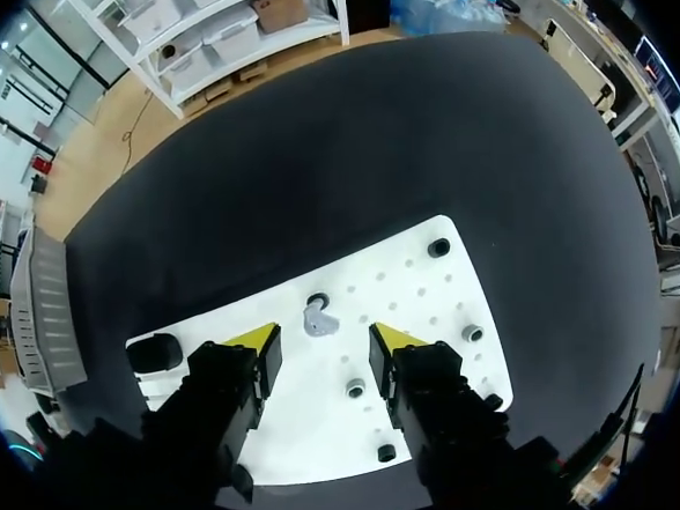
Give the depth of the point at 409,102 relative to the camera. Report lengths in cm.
Around 16.9 cm.

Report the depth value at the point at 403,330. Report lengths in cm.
Around 14.0 cm.

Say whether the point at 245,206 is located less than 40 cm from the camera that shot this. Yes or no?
Yes.

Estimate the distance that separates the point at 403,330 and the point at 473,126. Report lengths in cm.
Around 17.0 cm.

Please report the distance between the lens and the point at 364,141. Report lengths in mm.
Around 167 mm.

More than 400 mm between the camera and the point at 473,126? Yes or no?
No.

